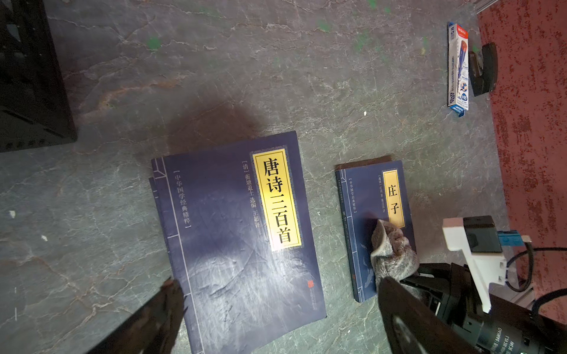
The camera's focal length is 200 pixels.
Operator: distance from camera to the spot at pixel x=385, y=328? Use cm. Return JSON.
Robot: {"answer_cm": 9.0}
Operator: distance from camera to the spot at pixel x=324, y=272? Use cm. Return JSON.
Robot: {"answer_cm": 28.2}
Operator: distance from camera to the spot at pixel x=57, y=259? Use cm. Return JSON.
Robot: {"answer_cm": 17.6}
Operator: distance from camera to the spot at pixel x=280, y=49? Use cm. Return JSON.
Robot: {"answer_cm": 28.3}
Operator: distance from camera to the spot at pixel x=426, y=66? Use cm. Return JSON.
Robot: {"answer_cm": 42.1}
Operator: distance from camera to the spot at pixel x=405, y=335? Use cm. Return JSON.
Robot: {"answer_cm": 7.8}
